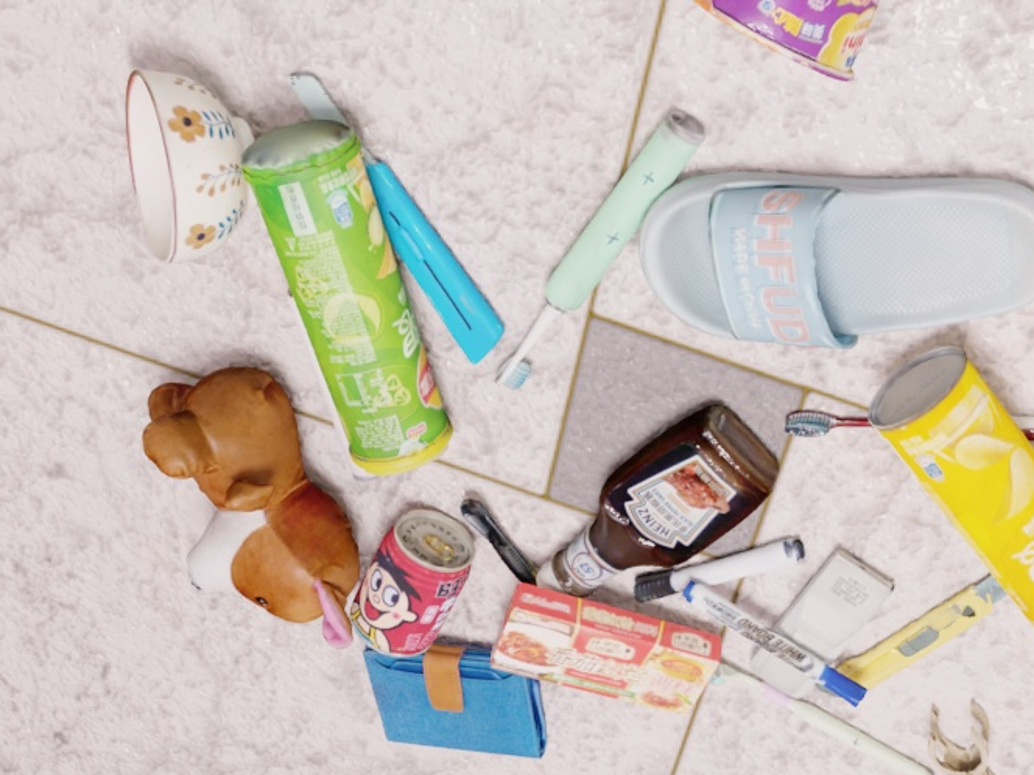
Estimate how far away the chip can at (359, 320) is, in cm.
90.1
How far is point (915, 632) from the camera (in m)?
0.987
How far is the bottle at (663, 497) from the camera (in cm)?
97.5
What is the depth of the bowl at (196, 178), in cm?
87.5
